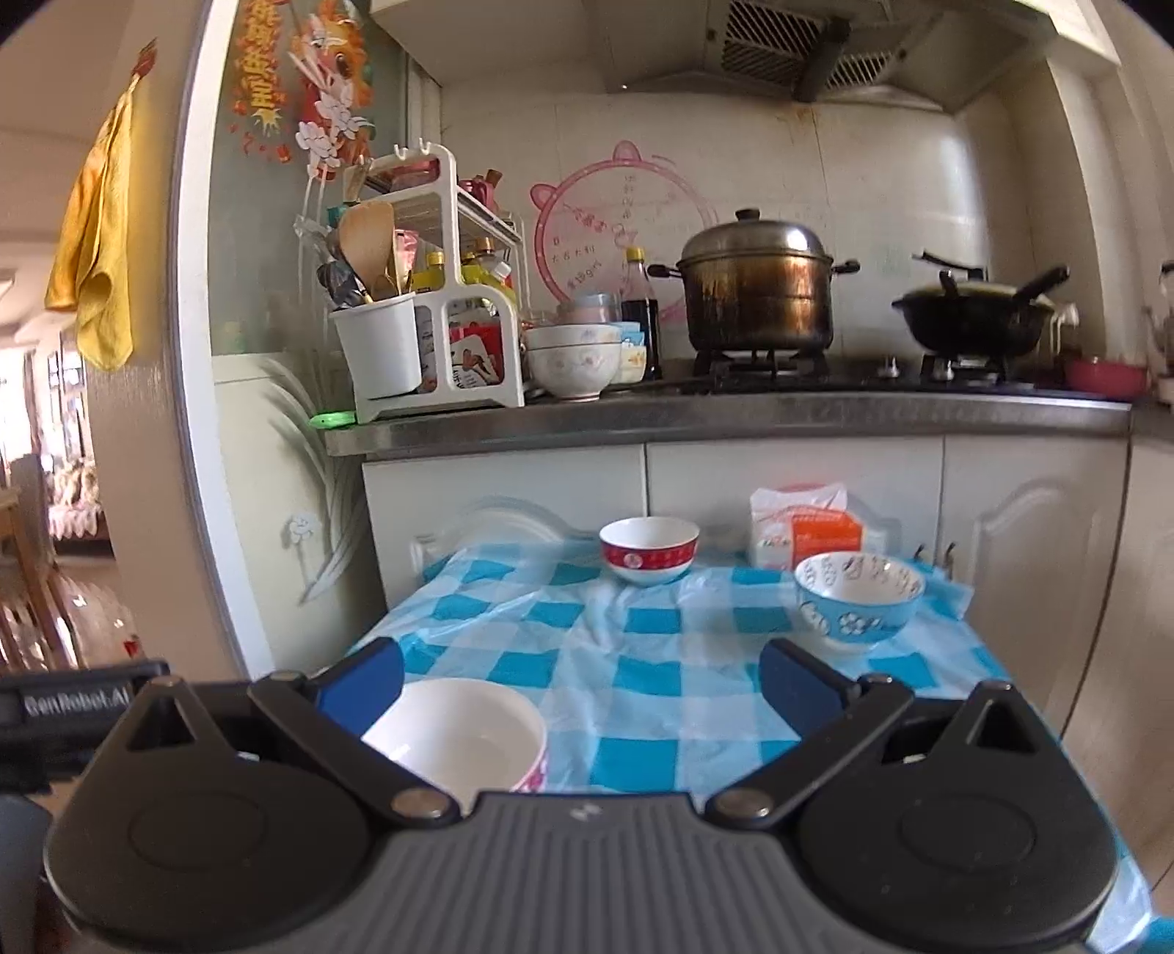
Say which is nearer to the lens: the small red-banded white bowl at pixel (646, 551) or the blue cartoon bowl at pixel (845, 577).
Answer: Going with the blue cartoon bowl.
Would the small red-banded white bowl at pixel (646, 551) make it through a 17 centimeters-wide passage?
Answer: Yes.
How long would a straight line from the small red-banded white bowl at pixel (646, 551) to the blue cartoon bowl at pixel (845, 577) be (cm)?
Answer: I'd say 20.2 centimeters.
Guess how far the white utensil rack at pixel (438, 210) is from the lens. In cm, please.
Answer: Estimated at 62.0 centimeters.
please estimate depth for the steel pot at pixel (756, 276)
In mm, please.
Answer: The camera is 716 millimeters from the steel pot at pixel (756, 276).
